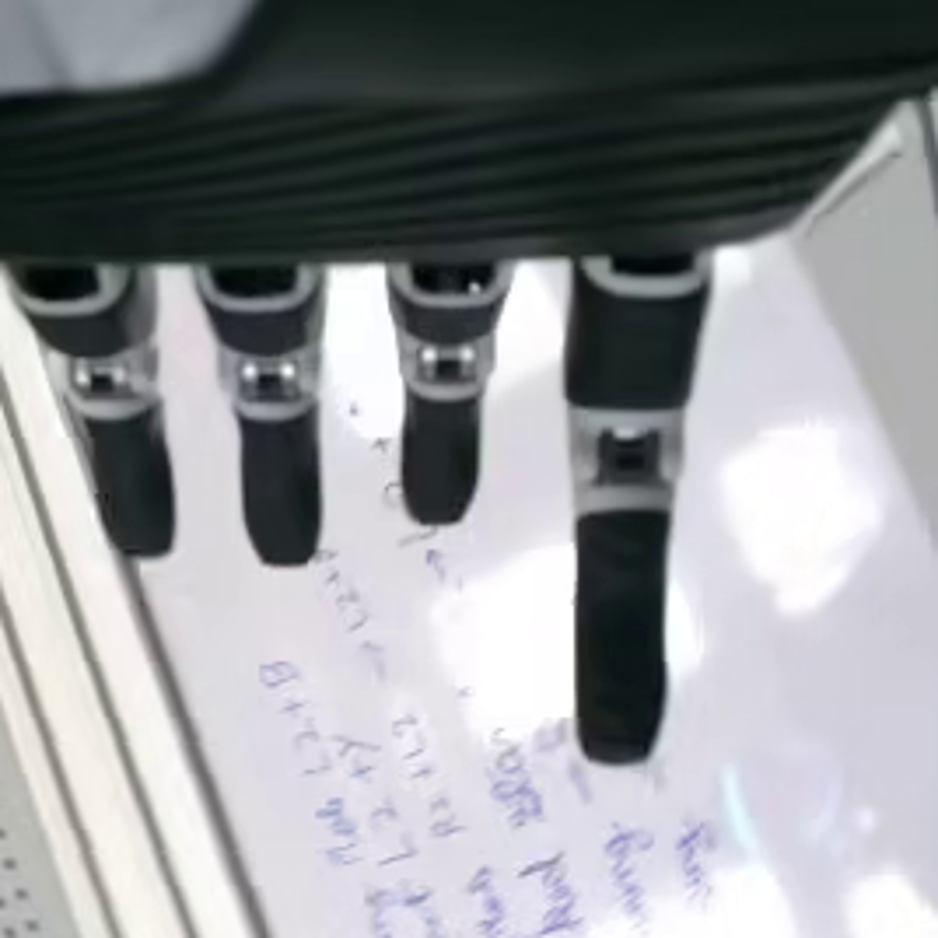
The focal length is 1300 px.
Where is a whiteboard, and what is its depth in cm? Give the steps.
Location: (512, 922)
Edges: (204, 757), (911, 497)
Size in pixels = √((911 − 204)² + (757 − 497)²) = 753 px
Actual size ≈ 32.8 cm
Distance = focal length × actual size / size in pixels = 1300 × 32.8 / 753 = 56.6 cm
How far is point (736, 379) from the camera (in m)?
0.502
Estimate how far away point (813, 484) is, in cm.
49.4
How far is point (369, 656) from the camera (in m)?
0.573
